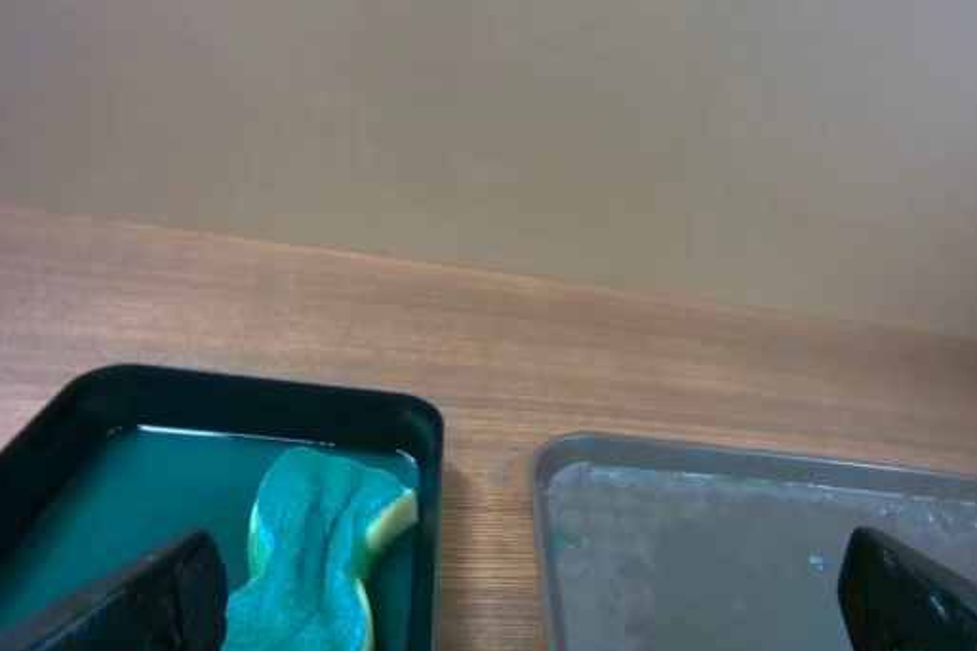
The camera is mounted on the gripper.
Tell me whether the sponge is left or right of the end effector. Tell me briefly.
For the sponge, it's left.
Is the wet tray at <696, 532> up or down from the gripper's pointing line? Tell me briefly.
You'd move down.
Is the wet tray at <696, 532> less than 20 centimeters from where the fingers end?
No
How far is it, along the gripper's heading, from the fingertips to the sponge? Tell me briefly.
14.5 centimeters.
